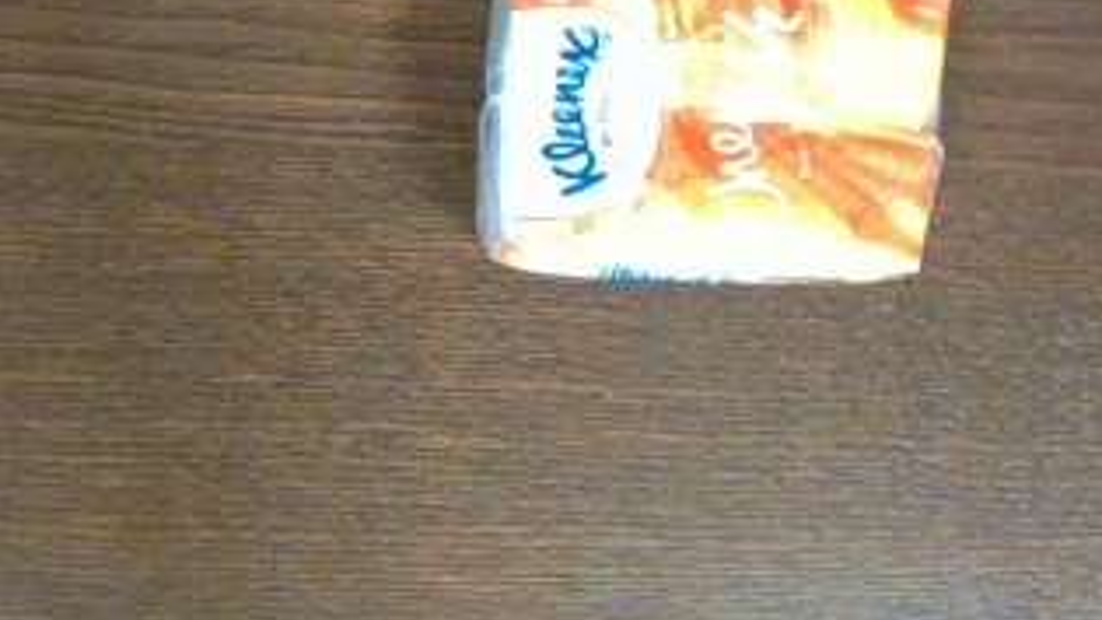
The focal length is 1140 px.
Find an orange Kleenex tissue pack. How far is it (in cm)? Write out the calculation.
Position in the image: (711, 152)
Edges: (487, 102), (940, 141)
Span in pixels = √((940 − 487)² + (141 − 102)²) = 455 px
Actual span ≈ 7.7 cm
Distance = focal length × actual span ÷ span in pixels = 1140 × 7.7 ÷ 455 = 19.3 cm
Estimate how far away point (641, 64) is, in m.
0.186
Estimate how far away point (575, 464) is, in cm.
21.8
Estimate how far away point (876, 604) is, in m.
0.224
